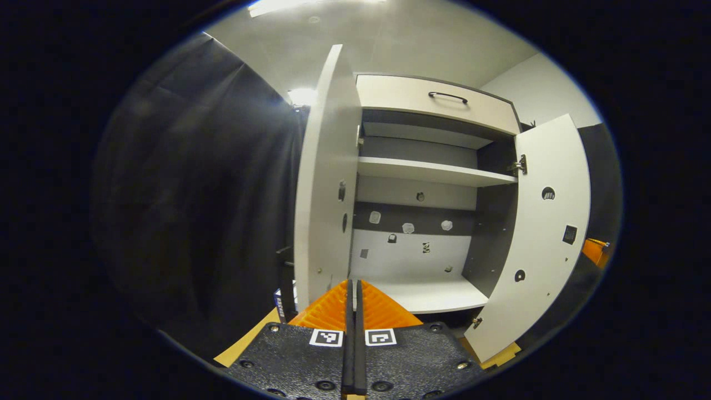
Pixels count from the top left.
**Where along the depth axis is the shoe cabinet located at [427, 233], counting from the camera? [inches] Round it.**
26in

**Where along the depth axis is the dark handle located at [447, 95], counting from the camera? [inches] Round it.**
14in

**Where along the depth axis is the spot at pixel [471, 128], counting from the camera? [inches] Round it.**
16in

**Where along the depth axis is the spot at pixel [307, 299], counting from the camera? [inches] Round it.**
6in

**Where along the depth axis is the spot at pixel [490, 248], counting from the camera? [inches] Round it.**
18in

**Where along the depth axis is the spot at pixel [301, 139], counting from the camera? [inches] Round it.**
40in

